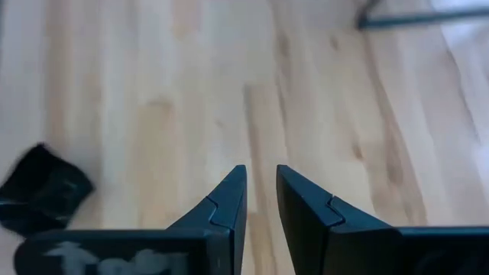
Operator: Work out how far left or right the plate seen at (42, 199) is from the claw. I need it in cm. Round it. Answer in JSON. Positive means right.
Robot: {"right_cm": -24}
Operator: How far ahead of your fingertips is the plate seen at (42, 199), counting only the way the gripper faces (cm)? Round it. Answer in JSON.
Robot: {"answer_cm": 14}
